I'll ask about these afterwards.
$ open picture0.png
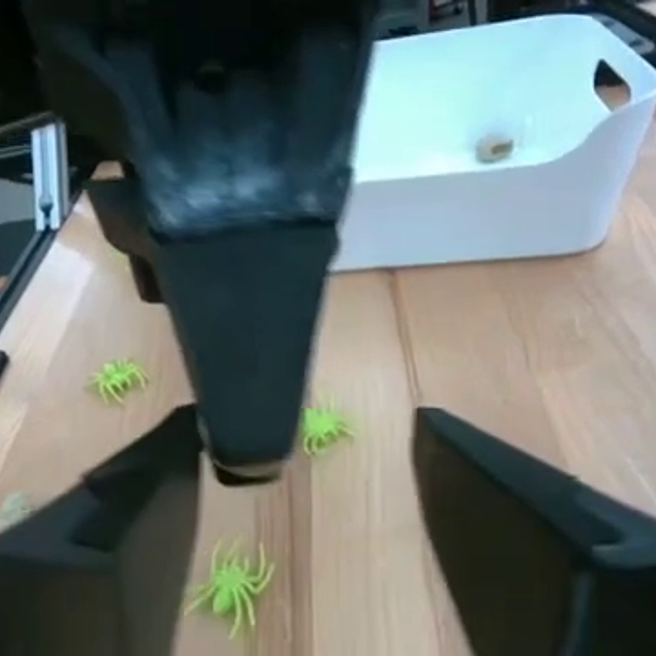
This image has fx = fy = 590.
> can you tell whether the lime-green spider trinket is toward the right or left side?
left
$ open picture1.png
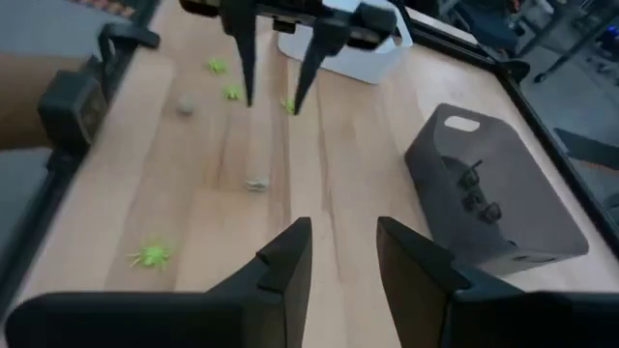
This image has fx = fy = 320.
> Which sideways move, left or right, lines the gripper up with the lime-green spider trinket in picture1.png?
left
